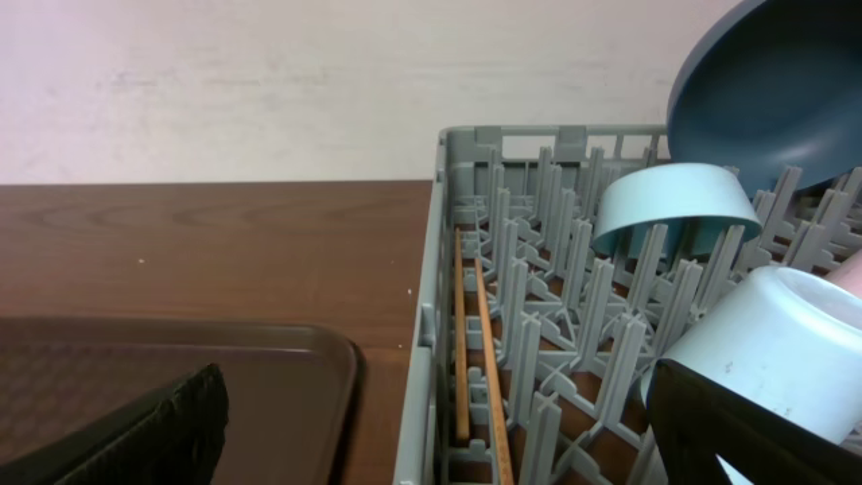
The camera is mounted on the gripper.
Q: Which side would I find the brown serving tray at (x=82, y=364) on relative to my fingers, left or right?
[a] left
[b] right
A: [a]
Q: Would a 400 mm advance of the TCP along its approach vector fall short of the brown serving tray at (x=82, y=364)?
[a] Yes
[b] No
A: [b]
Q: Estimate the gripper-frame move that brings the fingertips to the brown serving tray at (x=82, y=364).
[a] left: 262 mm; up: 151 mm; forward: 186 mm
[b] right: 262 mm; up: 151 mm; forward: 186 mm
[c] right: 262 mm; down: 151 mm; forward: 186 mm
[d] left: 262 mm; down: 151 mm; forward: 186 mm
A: [d]
